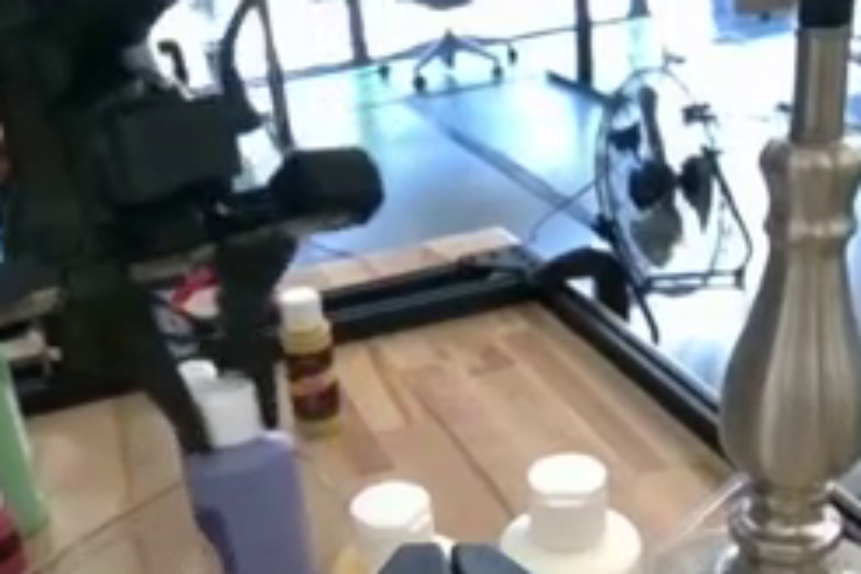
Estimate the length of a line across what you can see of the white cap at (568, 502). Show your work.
Physical size ≈ 3.1 cm
Opposite edges: (568, 456), (568, 547)
Size in pixels = 547 - 456 = 91 px
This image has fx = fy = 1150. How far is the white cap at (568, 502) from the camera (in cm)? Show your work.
Distance from the camera = focal length * physical size / size in pixels = 1150 * 3.1 / 91 = 39.2 cm
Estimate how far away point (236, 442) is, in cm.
47.0
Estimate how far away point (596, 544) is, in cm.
38.9
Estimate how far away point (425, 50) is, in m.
4.679
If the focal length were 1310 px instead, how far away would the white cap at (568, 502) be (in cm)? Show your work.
Distance from the camera = focal length * physical size / size in pixels = 1310 * 3.1 / 91 = 44.6 cm
